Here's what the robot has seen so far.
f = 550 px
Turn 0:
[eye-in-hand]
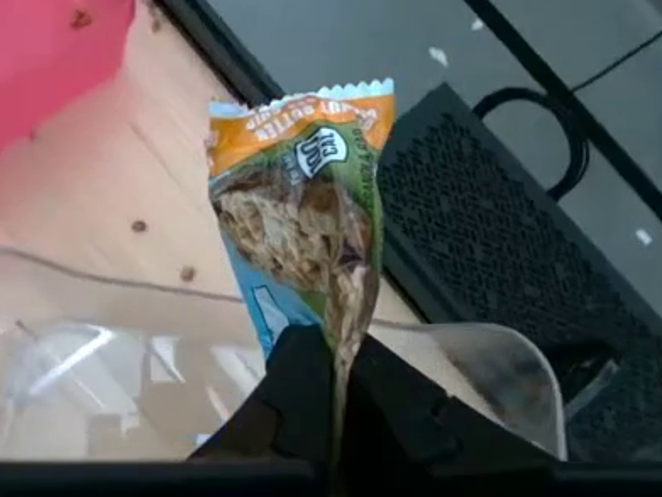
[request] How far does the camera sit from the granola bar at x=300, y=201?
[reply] 104 millimetres
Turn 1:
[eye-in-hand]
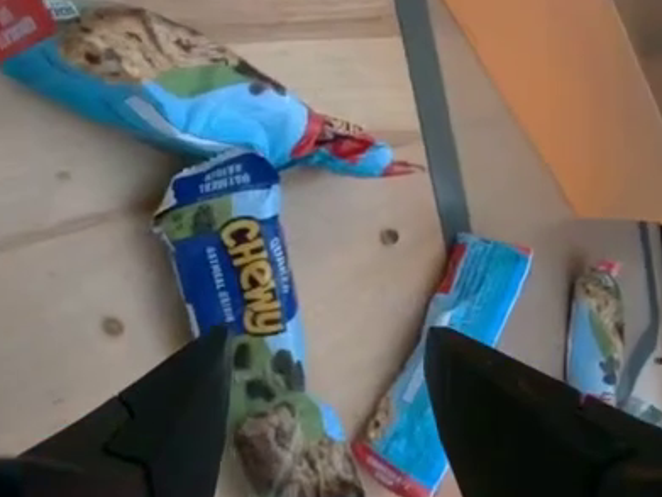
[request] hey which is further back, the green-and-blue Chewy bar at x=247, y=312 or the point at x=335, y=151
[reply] the point at x=335, y=151
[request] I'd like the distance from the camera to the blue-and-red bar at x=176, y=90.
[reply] 136 millimetres
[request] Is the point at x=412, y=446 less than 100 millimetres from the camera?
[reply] no
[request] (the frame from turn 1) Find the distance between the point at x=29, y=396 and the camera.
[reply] 130 millimetres
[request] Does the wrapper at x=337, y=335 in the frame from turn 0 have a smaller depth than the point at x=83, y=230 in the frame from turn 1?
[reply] yes
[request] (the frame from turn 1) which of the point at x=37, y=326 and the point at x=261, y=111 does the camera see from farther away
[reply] the point at x=261, y=111
